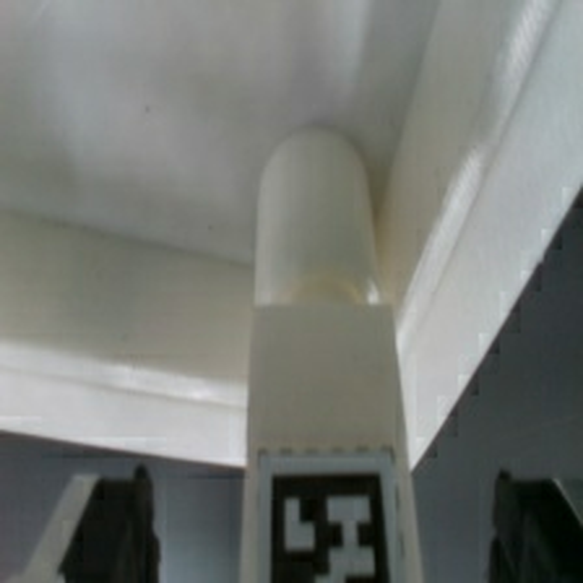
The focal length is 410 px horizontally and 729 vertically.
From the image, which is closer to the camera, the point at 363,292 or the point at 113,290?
the point at 363,292

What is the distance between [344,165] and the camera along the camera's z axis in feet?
0.359

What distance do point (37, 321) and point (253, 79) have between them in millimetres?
69

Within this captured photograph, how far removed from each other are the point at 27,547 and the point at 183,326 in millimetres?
191

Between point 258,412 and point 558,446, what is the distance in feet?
0.585

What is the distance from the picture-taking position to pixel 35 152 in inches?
4.45

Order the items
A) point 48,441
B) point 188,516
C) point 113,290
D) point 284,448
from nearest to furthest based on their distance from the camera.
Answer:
1. point 284,448
2. point 113,290
3. point 48,441
4. point 188,516

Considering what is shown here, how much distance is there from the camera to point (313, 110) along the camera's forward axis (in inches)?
4.27

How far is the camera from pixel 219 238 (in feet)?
0.421

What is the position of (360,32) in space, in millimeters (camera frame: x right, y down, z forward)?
(15, -34, 99)

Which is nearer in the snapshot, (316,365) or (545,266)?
(316,365)

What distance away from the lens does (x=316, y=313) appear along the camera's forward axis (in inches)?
3.51

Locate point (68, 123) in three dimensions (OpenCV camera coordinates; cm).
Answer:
(-6.0, -2.4, 10.9)

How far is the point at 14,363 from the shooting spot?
0.364 feet

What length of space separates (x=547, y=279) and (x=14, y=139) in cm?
16.8

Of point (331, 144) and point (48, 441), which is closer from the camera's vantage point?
point (331, 144)

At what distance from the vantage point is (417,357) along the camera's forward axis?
0.111 m

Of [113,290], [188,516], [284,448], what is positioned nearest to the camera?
[284,448]

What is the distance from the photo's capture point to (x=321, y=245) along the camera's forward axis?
97mm

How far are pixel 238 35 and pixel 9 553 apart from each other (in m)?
0.249

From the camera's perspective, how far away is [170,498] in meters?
0.217

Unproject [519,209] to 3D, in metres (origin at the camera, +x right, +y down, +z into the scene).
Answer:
(0.047, -0.009, 0.087)

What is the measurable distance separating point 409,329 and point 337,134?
0.116 feet
